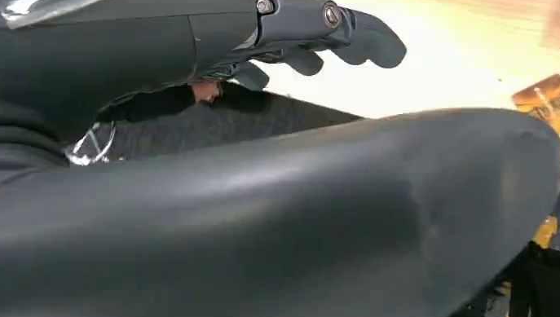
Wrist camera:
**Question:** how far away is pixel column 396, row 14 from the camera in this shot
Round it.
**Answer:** roughly 16 inches

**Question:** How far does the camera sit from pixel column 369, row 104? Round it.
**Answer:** roughly 17 inches

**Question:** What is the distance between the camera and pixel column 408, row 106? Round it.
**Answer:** roughly 16 inches

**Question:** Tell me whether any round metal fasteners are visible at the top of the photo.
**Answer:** Yes, round metal fasteners are visible at the top of the photo.

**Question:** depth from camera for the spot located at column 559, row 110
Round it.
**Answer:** roughly 13 inches

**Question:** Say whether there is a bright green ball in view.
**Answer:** No, there is no bright green ball in view.

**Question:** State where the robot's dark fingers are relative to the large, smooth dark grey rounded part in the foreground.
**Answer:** The dark fingers are next to the large dark grey rounded part, above it in the image.

